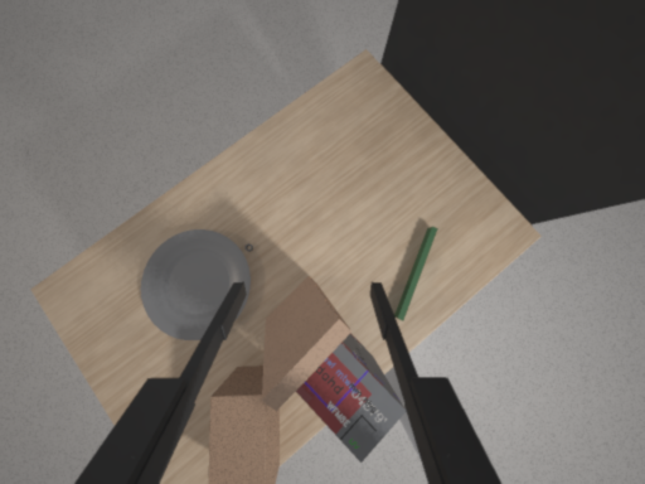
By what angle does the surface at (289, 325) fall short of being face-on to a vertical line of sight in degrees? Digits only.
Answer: 72
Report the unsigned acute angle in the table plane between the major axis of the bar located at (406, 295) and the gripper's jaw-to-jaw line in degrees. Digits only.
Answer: 66
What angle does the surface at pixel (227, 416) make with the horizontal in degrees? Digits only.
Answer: 0
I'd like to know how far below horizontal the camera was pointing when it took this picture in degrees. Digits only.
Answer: 82
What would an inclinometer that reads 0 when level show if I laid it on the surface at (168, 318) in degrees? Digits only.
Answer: 13
